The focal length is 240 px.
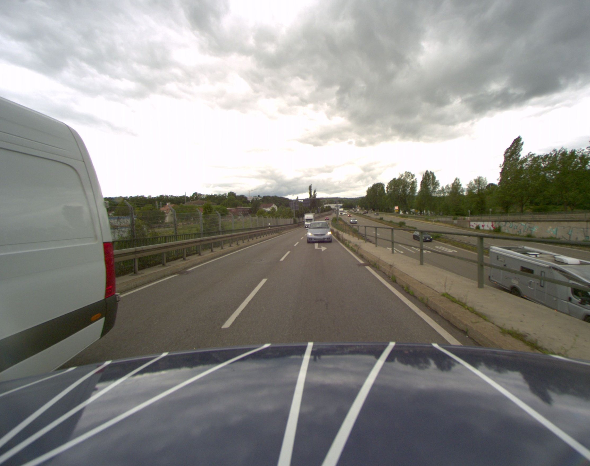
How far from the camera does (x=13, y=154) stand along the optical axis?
2044 millimetres

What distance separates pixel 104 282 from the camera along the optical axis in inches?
106

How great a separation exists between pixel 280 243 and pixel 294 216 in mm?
39110

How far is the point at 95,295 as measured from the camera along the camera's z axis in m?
2.56

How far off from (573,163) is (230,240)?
54.5 m

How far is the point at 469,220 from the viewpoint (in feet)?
173

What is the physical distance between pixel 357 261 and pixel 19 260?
28.8 feet

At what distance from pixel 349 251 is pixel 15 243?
1166 centimetres

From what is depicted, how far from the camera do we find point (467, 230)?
49005 millimetres

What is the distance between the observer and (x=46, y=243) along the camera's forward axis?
2184 mm

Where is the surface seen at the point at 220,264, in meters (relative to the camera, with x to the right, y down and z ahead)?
(-3.06, 1.28, 10.36)

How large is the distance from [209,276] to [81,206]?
19.2ft

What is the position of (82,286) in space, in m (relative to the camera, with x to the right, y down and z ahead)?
(-1.99, 0.49, 2.46)

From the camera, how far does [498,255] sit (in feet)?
50.4

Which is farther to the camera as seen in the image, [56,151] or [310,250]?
[310,250]

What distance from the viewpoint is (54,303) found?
86.3 inches

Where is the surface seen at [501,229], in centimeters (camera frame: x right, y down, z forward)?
(3881, -65, 4281)

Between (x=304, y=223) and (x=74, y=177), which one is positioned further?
(x=304, y=223)

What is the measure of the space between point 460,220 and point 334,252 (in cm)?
5825

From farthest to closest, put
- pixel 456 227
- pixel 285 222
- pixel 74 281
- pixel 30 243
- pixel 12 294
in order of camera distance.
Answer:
pixel 456 227
pixel 285 222
pixel 74 281
pixel 30 243
pixel 12 294

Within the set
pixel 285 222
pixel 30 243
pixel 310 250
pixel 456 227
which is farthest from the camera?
pixel 456 227

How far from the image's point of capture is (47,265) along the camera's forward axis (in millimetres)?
2177

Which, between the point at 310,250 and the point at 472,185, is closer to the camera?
the point at 310,250
